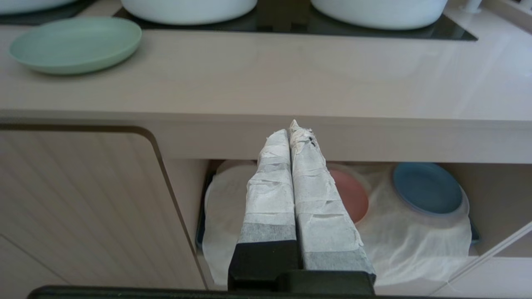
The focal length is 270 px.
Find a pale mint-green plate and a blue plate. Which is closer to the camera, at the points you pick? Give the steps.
Pale mint-green plate: at (75, 46), depth ~ 47.8 cm
Blue plate: at (427, 187), depth ~ 81.6 cm
Depths: 47.8 < 81.6
Answer: pale mint-green plate
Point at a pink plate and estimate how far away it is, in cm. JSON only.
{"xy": [351, 191], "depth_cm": 79.4}
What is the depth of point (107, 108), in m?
0.356
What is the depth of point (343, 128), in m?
0.386
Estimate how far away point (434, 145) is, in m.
0.419
